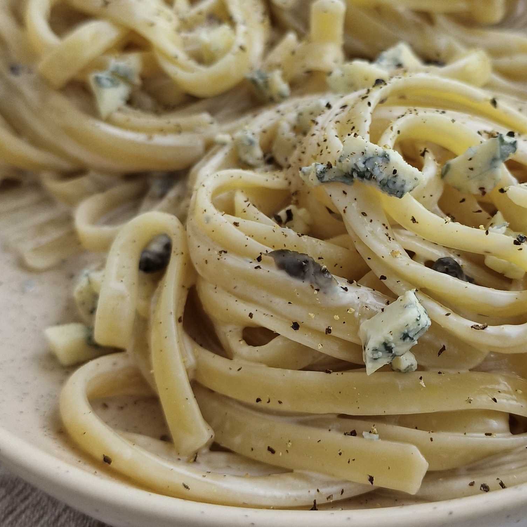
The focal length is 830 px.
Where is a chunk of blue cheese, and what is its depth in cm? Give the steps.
Pixel: (366, 168)
Edge pixels: (301, 169), (422, 175)
Size in pixels = √((422 - 301)² + (175 - 169)²) = 121 px
Physical size ≈ 2.5 cm
Distance from the camera = focal length · physical size / size in pixels = 830 · 2.5 / 121 = 17.1 cm
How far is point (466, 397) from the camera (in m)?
0.169
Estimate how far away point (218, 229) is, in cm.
17.9
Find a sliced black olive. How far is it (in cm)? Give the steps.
Pixel: (303, 268)
Edge pixels: (269, 252), (336, 284)
Size in pixels = √((336 - 269)² + (284 - 252)²) = 74 px
Physical size ≈ 1.5 cm
Distance from the camera = focal length · physical size / size in pixels = 830 · 1.5 / 74 = 16.8 cm
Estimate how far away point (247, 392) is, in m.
0.175
